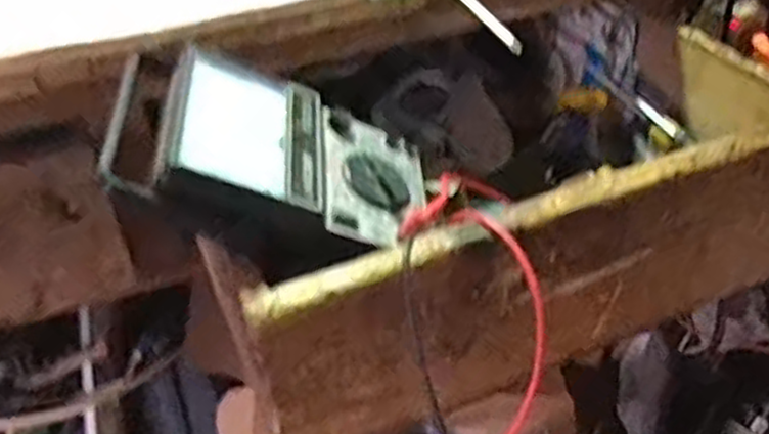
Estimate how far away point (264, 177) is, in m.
0.443
